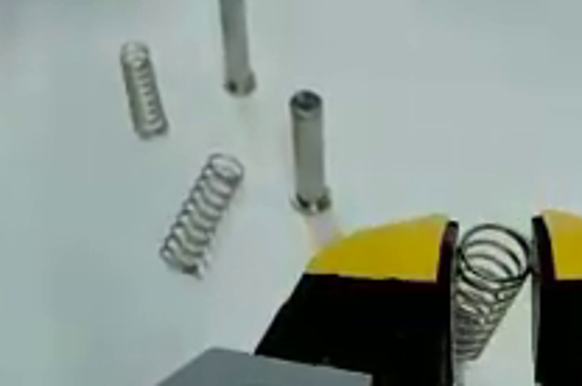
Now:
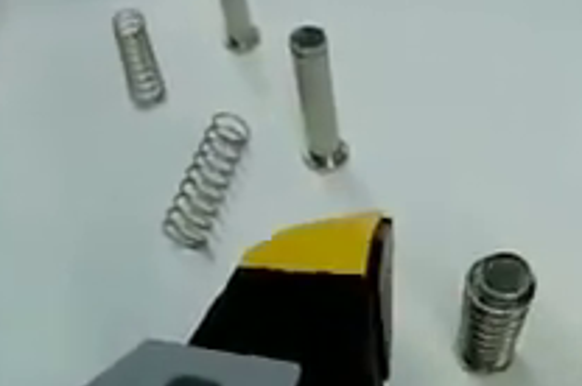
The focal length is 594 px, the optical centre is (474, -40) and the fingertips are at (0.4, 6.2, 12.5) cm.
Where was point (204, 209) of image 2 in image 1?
[198, 238]
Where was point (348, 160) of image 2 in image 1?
[330, 206]
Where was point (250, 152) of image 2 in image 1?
[242, 190]
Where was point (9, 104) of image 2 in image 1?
[18, 119]
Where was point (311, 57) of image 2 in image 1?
[308, 119]
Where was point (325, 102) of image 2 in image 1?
[316, 155]
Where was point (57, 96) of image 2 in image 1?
[64, 117]
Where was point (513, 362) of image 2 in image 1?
out of view
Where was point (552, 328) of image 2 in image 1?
[494, 376]
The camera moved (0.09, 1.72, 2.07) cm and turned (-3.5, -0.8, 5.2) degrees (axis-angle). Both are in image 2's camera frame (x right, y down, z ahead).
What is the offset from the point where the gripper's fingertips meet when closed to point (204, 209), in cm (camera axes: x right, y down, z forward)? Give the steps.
In image 1: (198, 238)
Lens distortion: too large to triangulate
Depth by eye ~ 17.6 cm
Right of the camera ~ -9.3 cm
Down from the camera ~ 8.6 cm
From the fingertips = (right, down, depth) - fingertips = (-9.3, 8.6, 17.6) - (0.4, 6.2, 12.5) = (-9.7, 2.4, 5.1) cm
Would the fingertips close on that exact spot? no
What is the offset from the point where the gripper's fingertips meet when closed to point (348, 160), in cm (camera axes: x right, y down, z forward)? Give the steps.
In image 1: (330, 206)
Lens distortion: too large to triangulate
Depth by eye ~ 20.3 cm
Right of the camera ~ -4.6 cm
Down from the camera ~ 7.3 cm
From the fingertips = (right, down, depth) - fingertips = (-4.6, 7.3, 20.3) - (0.4, 6.2, 12.5) = (-5.0, 1.1, 7.8) cm
Would the fingertips close on that exact spot? no
